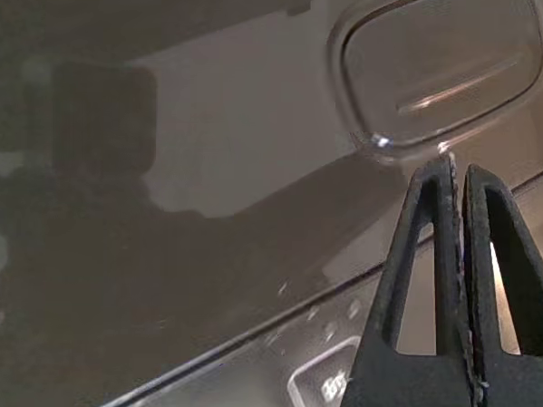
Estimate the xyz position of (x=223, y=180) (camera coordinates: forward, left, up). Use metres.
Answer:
(0.133, 0.010, 0.005)

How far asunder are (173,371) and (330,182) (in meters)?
0.054

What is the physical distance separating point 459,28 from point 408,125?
3.1cm

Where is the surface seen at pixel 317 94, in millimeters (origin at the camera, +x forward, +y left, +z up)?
(139, -11, 26)

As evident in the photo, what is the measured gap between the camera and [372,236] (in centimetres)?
14.6

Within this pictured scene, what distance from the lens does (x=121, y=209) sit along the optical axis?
127 mm

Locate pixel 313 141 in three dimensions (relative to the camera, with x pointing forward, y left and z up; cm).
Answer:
(13.9, -1.0, 1.4)

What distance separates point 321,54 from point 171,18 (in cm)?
3.4

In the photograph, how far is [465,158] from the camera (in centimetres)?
15.4

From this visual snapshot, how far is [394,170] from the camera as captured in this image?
147mm

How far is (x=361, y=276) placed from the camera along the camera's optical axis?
14.5cm

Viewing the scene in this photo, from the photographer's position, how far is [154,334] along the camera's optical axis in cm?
13.1

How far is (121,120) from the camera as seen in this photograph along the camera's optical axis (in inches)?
4.95

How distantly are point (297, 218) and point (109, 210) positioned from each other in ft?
0.131

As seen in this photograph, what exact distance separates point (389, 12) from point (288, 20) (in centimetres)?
2.7

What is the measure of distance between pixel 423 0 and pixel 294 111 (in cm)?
4.6

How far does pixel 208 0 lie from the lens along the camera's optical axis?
0.425 ft

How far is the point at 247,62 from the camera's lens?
133 millimetres
